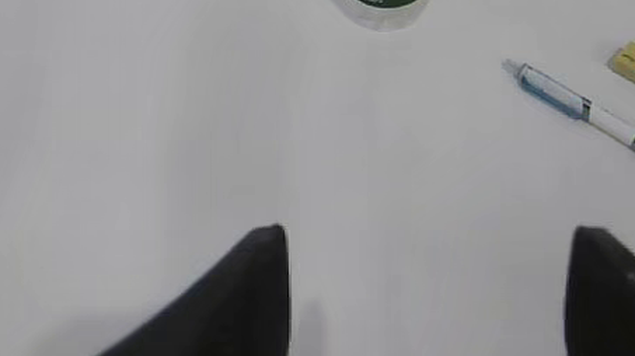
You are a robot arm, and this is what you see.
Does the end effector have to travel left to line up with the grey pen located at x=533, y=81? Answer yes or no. no
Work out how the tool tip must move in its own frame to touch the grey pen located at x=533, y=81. right by 7.4 centimeters / down by 8.0 centimeters / forward by 31.4 centimeters
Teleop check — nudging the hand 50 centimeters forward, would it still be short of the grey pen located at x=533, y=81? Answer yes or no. no
